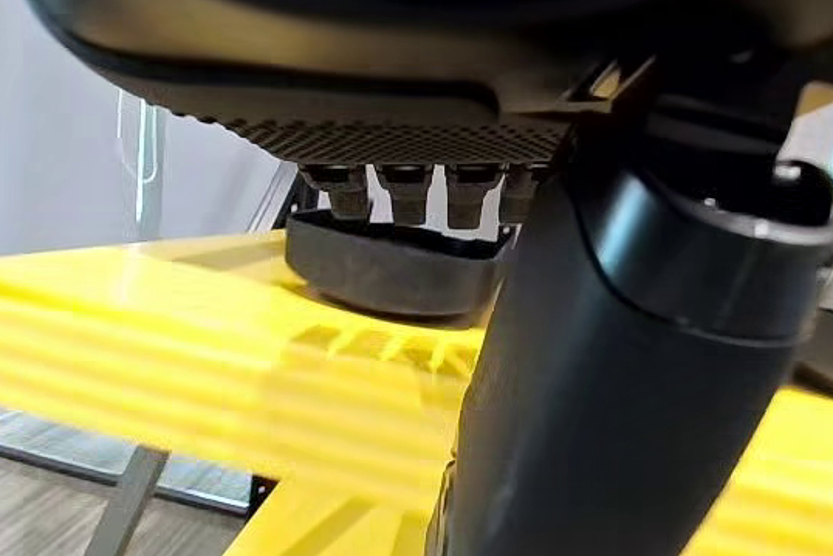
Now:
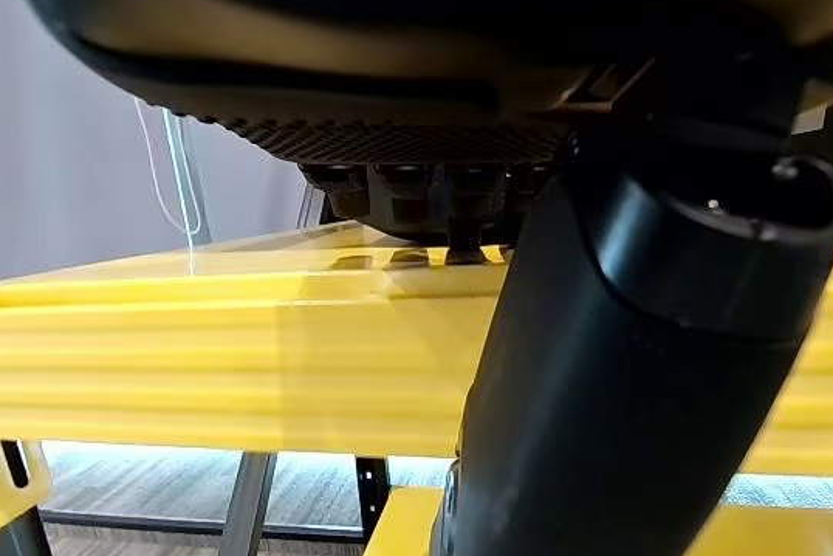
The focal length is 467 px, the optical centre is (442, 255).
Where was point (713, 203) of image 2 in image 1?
on the gripper
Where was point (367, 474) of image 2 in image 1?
hidden
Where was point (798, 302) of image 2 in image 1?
on the gripper
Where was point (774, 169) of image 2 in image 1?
on the gripper
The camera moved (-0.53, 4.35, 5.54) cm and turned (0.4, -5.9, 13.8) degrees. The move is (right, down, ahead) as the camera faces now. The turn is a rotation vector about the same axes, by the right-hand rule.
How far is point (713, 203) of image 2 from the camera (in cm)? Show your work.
Match in image 1: it moves with the camera, so can't triangulate
Estimated depth ≈ 5.0 cm
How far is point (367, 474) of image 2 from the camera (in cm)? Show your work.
Match in image 1: hidden, so can't triangulate
Estimated depth ≈ 79.7 cm
